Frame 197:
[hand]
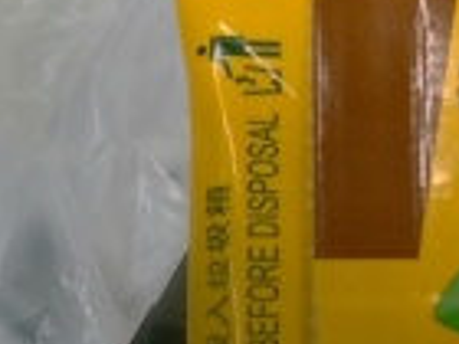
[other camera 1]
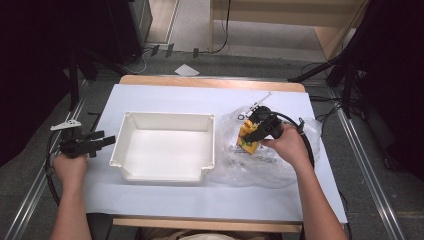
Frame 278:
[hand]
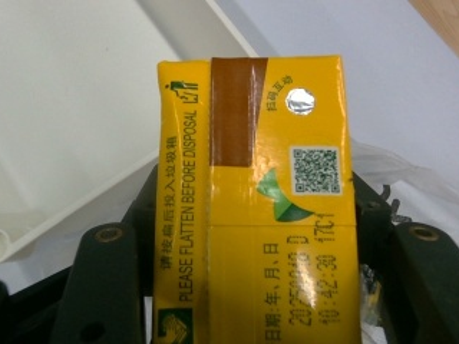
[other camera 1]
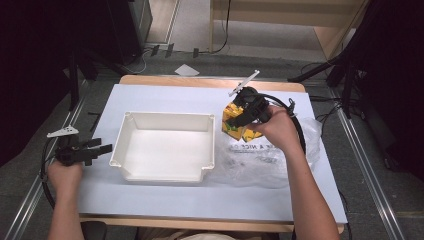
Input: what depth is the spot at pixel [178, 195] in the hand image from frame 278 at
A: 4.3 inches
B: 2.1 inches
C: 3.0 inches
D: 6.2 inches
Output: C
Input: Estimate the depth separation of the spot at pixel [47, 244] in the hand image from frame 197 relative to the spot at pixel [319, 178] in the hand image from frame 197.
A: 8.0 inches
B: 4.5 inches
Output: B
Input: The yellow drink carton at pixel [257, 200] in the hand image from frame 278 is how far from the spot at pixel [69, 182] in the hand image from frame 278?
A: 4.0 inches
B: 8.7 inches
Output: B
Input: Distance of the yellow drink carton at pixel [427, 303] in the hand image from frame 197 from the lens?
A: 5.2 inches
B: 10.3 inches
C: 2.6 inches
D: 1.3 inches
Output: C
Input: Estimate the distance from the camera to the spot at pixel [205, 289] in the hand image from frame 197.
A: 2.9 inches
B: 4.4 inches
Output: A
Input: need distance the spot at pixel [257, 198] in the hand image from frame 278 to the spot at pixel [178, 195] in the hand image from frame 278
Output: 0.7 inches
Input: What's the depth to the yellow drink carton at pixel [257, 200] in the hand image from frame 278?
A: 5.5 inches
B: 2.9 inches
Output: B
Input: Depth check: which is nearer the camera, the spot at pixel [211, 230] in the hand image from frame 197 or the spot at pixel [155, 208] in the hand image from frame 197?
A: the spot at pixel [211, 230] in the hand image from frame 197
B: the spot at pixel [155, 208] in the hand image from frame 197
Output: A
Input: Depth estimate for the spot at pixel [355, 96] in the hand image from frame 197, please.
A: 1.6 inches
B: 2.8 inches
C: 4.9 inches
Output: B
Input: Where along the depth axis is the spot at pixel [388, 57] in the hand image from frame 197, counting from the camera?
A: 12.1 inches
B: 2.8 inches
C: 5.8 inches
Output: B
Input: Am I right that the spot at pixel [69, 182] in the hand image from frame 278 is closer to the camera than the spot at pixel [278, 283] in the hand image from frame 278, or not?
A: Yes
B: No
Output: B
